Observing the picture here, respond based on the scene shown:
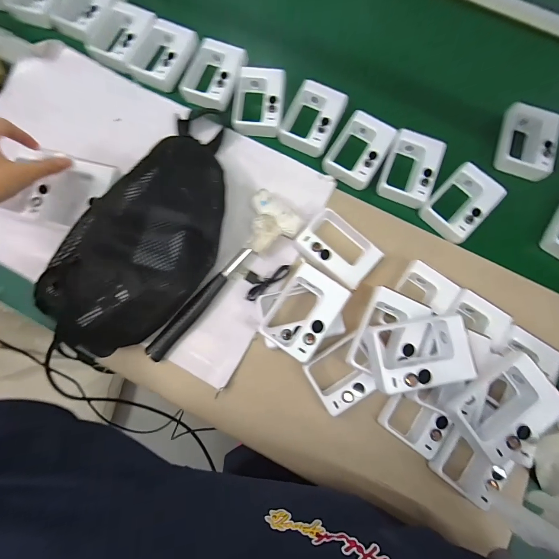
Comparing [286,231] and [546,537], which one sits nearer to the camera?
[546,537]

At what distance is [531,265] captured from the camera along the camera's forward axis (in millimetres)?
450

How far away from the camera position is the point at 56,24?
46.6 cm

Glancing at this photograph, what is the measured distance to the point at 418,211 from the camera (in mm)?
410

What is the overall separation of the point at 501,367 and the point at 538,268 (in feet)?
0.759

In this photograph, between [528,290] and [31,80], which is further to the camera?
[31,80]

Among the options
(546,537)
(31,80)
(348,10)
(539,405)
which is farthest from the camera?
(348,10)

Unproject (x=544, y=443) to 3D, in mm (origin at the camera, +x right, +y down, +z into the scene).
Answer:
(286, 177, 325)

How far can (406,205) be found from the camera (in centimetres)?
41.4

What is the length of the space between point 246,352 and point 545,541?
29.6 centimetres

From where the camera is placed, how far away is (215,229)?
1.275 ft

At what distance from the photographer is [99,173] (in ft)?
1.312

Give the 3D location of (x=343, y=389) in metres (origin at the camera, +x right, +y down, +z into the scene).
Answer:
(0.072, 0.123, 0.337)

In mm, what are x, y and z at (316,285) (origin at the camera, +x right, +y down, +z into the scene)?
(41, 7, 336)

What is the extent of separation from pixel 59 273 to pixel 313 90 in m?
0.399

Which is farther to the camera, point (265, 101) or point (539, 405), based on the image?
point (265, 101)

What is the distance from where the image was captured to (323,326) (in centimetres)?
32.6

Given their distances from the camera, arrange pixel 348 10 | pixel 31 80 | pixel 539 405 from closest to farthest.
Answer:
pixel 539 405 → pixel 31 80 → pixel 348 10

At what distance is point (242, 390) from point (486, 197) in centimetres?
39.7

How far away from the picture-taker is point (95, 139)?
44.2 centimetres

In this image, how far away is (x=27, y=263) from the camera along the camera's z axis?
37.6cm

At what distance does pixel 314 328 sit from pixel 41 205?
371mm

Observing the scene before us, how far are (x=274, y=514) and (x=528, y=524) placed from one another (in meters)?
0.200
